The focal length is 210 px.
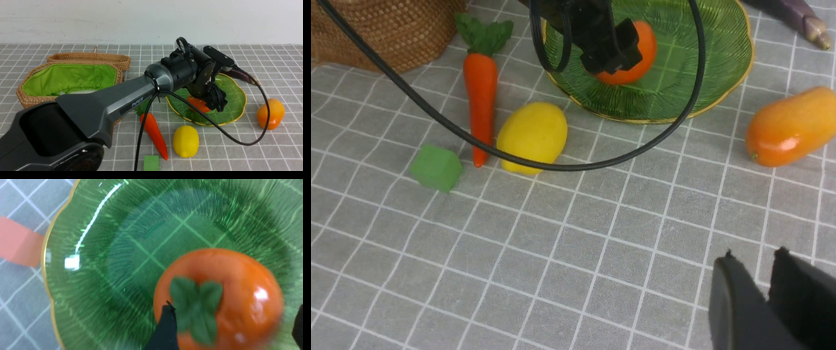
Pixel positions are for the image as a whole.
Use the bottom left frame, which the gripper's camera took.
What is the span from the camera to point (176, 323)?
9.5 cm

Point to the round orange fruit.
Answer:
[218,300]

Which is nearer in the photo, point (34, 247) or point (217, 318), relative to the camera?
point (217, 318)

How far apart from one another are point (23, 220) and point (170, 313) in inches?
9.78

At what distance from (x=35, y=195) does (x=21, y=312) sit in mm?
146

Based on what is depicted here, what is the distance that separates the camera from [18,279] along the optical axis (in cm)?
24.8

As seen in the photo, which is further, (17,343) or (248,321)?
(17,343)

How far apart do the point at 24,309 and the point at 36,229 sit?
9.5cm

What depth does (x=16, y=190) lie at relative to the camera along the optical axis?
0.919 ft

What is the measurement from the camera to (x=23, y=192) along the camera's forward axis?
0.913 feet

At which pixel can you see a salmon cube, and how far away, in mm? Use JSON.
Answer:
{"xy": [19, 243], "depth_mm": 207}

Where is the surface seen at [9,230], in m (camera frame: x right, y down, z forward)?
(-0.136, -0.035, 0.203)

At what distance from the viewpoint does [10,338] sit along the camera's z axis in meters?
0.234

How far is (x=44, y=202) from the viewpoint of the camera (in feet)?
0.887

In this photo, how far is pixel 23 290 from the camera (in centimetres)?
24.5

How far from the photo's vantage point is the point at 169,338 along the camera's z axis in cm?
8.5

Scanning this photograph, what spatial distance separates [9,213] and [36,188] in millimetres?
47

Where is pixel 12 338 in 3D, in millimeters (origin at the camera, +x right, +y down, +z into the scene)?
(-154, 78, 234)
